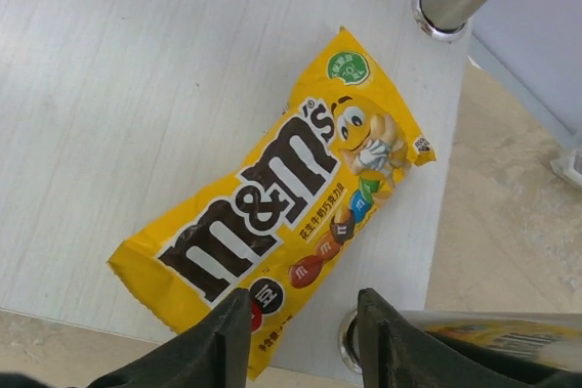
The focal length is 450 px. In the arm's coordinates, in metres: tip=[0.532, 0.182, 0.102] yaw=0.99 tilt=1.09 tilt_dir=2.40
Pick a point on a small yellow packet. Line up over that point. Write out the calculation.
Small yellow packet: pixel (257, 236)
Spot straight below the gripper: (299, 298)
Gap right in the picture ~ -0.017 m
Gap up in the picture ~ 0.020 m
Picture right, in the arm's axes = (cos(yaw), sin(yaw)) = (cos(0.99), sin(0.99)) = (0.549, 0.836)
Picture up, in the arm's axes = (-sin(yaw), cos(yaw)) = (-0.836, 0.549)
Move = gap right * picture right + gap up * picture up = -0.017 * (0.549, 0.836) + 0.020 * (-0.836, 0.549) = (-0.026, -0.003) m
Goal = tip + move = (0.532, 0.182) + (-0.026, -0.003) = (0.506, 0.179) m
Length of the move = sqrt((-0.026)**2 + (-0.003)**2) = 0.026 m
Lined up before the move (within 0.02 m)? 0.026 >= 0.02, so no
